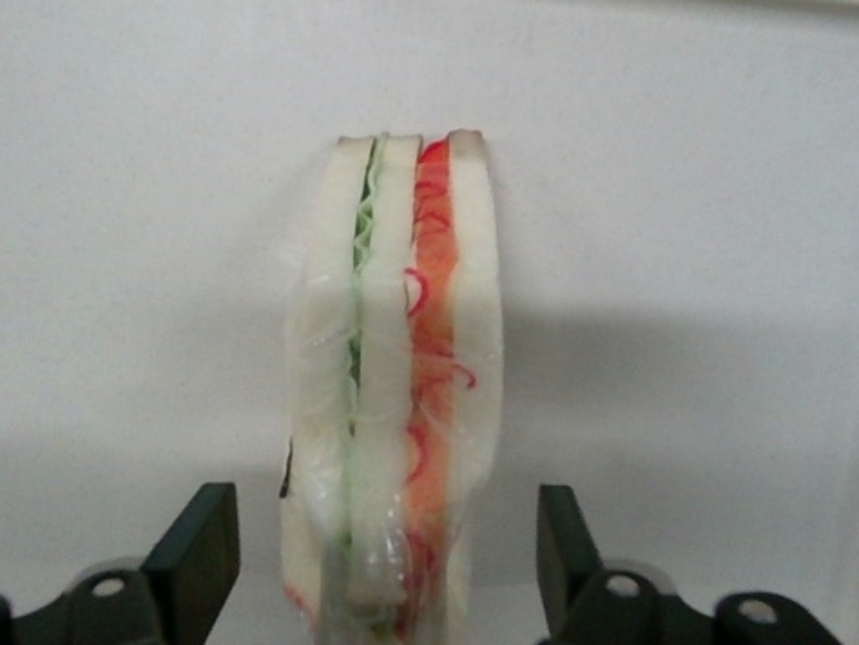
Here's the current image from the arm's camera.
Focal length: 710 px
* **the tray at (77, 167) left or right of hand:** Left.
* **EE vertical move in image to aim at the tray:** Up.
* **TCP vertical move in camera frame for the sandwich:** Up.
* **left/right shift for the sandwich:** Right by 0.1 centimeters.
